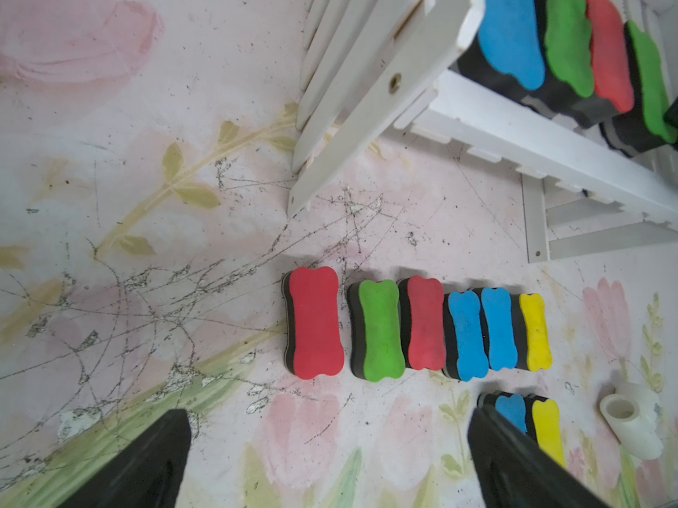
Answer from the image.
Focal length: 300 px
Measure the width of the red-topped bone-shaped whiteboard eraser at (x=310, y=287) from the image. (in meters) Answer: 0.035 metres
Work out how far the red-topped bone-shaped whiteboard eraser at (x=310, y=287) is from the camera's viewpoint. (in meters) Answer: 0.209 metres
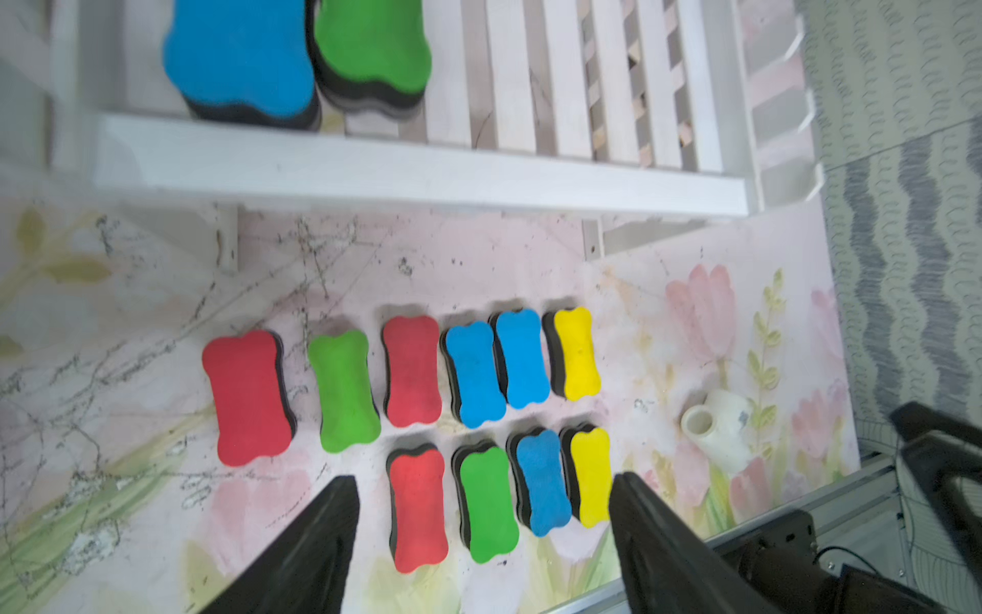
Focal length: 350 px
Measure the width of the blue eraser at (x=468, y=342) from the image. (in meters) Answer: 0.035 metres
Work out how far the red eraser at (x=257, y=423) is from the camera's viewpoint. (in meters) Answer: 0.204 metres
